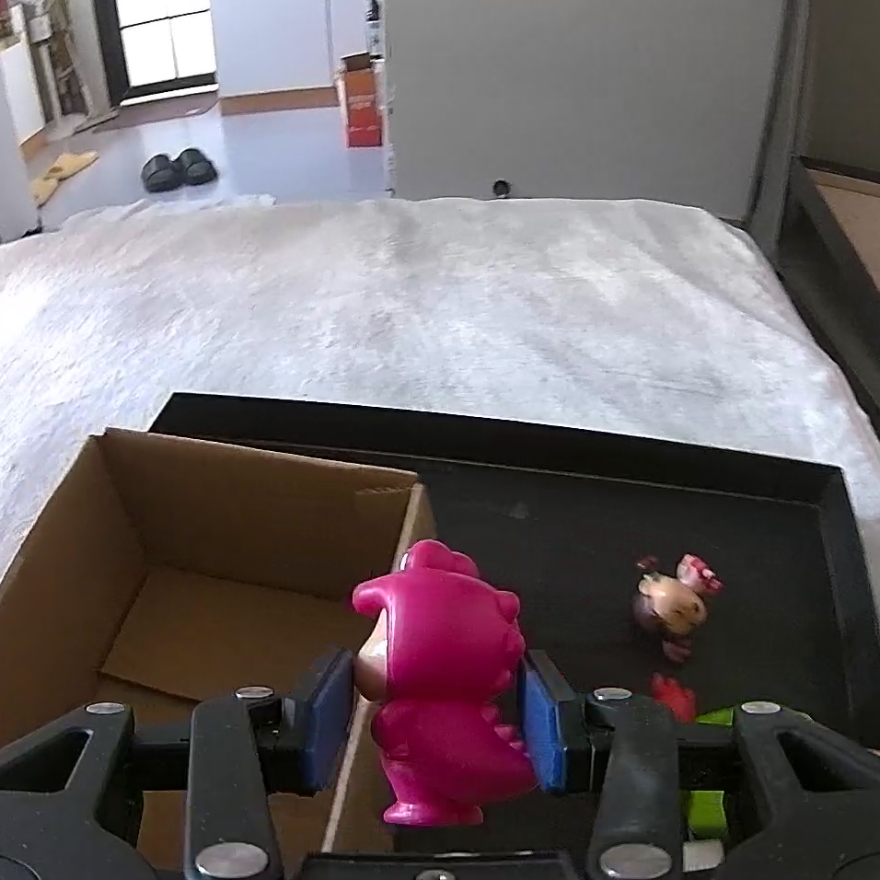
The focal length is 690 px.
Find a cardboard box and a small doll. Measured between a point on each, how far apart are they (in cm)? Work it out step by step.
Cardboard box: at (358, 75), depth ≈ 173.7 cm
Small doll: at (670, 607), depth ≈ 28.8 cm
Gap in the image plane ≈ 132.9 cm
Depth gap = 173.7 - 28.8 = 144.9 cm
Straight-line distance = √(gap in the image plane² + depth gap²) = √(132.9² + 144.9²) = 196.6 cm
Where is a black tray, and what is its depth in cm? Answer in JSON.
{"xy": [557, 512], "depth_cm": 35.8}
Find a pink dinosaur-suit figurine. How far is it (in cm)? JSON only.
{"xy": [445, 645], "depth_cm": 12.2}
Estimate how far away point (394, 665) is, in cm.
12.2
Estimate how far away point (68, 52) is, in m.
2.197
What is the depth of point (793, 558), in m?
0.334
